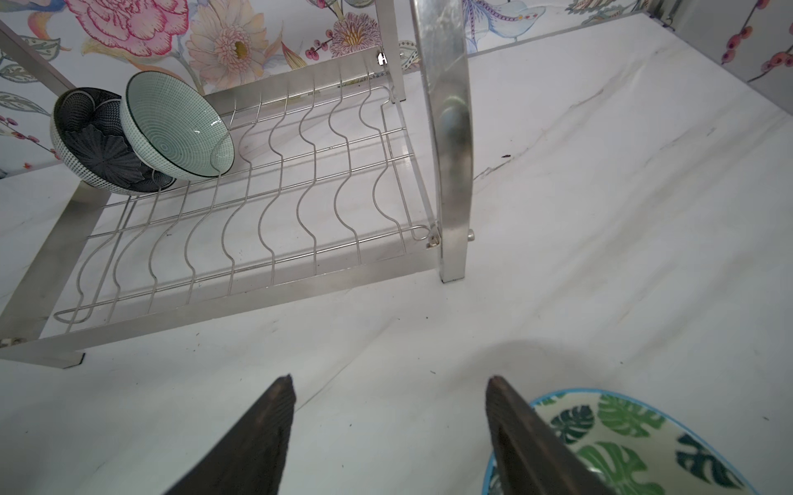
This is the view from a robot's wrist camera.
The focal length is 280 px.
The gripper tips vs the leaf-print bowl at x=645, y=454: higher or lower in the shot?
Higher.
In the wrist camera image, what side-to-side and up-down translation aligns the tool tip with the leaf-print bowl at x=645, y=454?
5.5 in to the right / 3.1 in down.
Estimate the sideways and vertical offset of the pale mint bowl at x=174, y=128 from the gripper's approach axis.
9.4 in to the left / 1.8 in up.
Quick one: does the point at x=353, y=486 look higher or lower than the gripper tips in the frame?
Lower.
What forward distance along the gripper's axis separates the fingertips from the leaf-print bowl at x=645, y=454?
0.8 in.
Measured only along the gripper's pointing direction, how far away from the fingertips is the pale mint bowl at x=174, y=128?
10.9 in.
